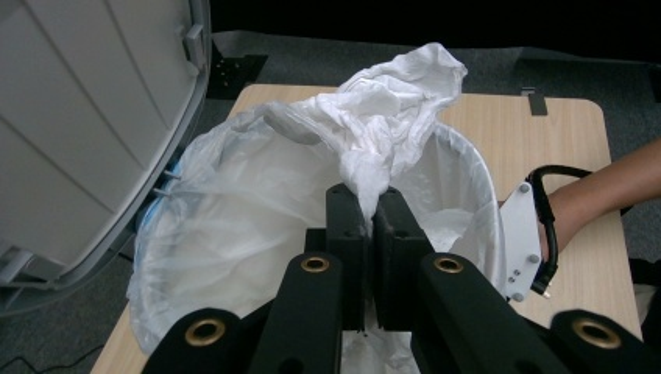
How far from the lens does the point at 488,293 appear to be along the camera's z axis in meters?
0.06

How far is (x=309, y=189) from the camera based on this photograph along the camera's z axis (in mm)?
326

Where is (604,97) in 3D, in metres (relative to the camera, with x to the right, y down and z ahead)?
(1.013, -0.333, 1.242)

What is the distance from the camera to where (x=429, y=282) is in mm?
67

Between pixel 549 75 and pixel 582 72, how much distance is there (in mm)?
117

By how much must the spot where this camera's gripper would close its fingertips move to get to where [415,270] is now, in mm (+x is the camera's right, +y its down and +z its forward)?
(10, 12, -34)

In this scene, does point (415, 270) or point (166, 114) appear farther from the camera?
point (166, 114)

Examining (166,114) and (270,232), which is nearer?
(166,114)

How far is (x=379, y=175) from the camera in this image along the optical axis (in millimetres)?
111

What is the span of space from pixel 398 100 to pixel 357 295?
84 mm

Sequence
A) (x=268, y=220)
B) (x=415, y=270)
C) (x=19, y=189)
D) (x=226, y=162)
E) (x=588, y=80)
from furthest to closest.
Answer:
(x=588, y=80)
(x=268, y=220)
(x=226, y=162)
(x=19, y=189)
(x=415, y=270)

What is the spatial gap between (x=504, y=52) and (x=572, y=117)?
1.15 metres

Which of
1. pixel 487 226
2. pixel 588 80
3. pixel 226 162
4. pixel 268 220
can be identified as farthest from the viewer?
pixel 588 80

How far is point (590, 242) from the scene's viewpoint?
0.39 m

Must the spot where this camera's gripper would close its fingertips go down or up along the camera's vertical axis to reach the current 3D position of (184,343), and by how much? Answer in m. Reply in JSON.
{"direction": "down", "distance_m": 0.018}

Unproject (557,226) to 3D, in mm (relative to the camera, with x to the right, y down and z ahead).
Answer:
(232, 41, 344)

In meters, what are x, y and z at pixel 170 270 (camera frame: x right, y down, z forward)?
(-0.101, 0.052, 0.212)

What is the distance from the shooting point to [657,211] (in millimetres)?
1006

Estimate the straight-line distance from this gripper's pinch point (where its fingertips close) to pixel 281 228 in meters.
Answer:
0.22

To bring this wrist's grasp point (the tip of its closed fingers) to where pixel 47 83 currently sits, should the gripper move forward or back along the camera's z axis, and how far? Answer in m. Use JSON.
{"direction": "forward", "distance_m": 0.018}

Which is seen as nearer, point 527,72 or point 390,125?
point 390,125

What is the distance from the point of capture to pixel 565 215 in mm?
347

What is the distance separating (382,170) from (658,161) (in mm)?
384

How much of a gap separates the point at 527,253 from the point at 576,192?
0.16m

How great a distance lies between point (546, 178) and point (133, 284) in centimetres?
47.6

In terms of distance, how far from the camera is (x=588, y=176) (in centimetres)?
36.9

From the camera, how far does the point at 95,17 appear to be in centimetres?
14.3
